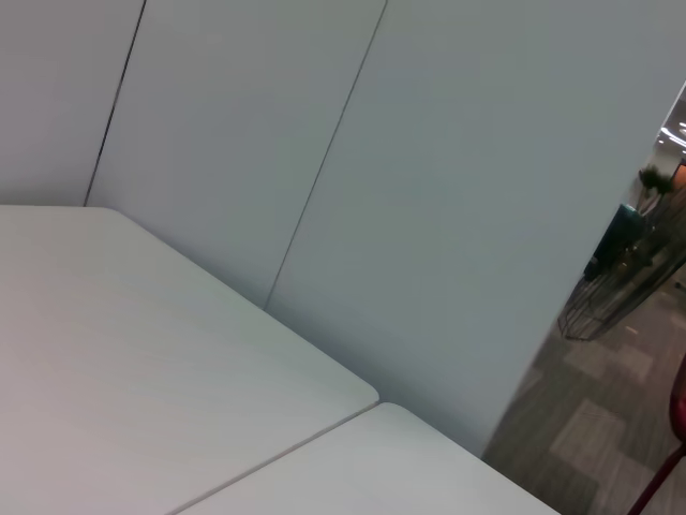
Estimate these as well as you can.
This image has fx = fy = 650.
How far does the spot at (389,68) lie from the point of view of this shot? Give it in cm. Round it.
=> 88 centimeters
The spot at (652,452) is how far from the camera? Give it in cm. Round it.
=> 309 centimeters
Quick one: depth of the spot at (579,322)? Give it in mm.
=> 1711 millimeters
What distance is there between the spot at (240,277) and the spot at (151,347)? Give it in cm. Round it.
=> 28 centimeters
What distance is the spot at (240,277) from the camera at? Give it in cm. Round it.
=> 102 centimeters
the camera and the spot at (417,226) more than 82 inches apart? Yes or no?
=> No
